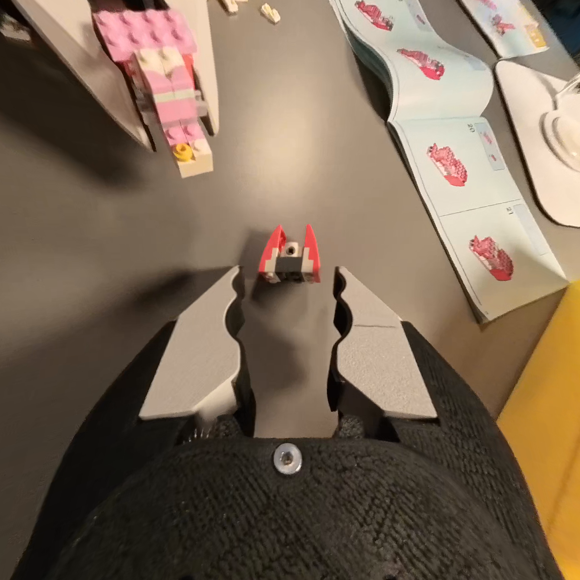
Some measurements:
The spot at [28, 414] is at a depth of 11.4 centimeters.
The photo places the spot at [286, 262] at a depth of 13.7 centimeters.
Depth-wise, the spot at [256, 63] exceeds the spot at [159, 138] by 4.0 centimeters.
